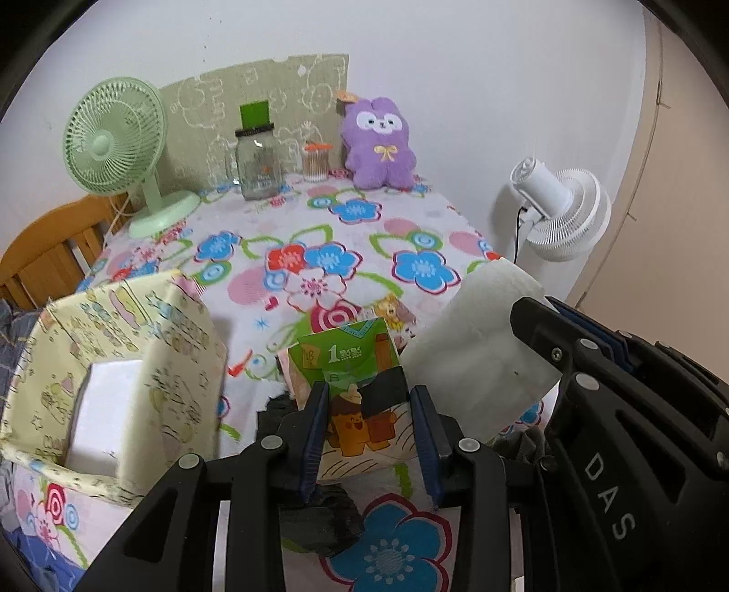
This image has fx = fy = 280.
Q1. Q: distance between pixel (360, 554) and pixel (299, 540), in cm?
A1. Looks like 4.6 centimetres.

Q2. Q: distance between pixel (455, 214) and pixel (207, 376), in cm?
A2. Looks like 43.3 centimetres.

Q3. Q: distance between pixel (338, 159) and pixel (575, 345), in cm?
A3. Looks like 63.2 centimetres.

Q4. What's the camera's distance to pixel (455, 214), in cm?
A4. Around 43.9 centimetres.

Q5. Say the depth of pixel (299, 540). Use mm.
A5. Depth: 118 millimetres.

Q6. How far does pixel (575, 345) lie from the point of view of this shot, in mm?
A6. Its depth is about 75 millimetres.

